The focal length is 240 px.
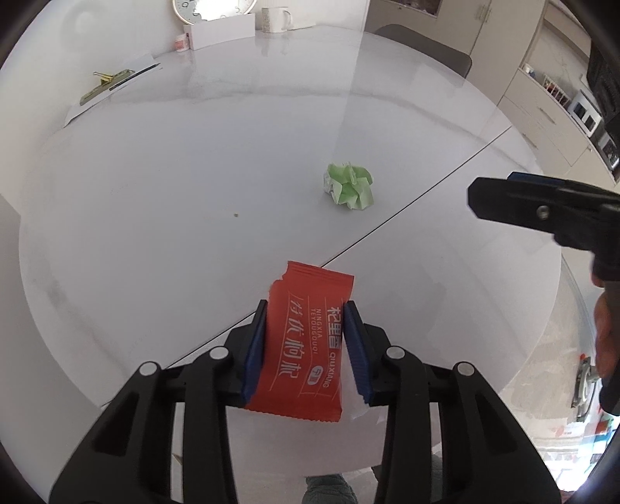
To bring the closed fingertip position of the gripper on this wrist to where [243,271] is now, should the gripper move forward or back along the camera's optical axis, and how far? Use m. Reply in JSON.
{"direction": "forward", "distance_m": 0.045}

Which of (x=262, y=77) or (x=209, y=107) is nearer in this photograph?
(x=209, y=107)

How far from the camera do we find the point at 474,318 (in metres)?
0.175

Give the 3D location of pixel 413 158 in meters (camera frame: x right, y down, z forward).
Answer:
(0.132, -0.117, 0.256)

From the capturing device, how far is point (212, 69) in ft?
1.112

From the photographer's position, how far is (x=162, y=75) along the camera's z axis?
339 mm

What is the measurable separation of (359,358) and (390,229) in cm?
14.9

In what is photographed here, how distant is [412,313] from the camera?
17.4 cm

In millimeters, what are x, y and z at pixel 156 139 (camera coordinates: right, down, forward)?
(-189, -145, 237)

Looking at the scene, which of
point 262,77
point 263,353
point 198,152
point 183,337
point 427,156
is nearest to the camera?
point 263,353

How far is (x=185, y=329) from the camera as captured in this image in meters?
0.152

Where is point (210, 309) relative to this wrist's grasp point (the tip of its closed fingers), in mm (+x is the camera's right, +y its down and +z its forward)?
(-68, 6, 31)

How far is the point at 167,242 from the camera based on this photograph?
17.9 cm

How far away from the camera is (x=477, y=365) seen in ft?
0.512

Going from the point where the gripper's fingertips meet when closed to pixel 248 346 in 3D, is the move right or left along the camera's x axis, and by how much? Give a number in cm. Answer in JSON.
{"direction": "left", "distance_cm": 2.1}

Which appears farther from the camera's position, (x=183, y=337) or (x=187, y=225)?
(x=187, y=225)

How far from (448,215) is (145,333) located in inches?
11.98

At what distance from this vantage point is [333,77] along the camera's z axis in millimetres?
341

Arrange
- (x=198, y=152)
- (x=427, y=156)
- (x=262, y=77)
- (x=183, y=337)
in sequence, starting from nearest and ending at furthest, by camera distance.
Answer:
(x=183, y=337), (x=198, y=152), (x=427, y=156), (x=262, y=77)

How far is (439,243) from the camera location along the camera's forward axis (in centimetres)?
20.5

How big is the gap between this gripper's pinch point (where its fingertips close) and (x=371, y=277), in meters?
0.076

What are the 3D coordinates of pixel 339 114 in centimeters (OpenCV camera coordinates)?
(4.5, -18.5, 27.9)

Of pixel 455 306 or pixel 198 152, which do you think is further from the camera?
pixel 198 152

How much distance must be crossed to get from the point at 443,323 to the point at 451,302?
0.073ft

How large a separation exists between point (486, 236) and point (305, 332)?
0.799 ft

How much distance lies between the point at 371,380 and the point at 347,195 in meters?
0.155

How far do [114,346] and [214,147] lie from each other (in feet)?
0.723
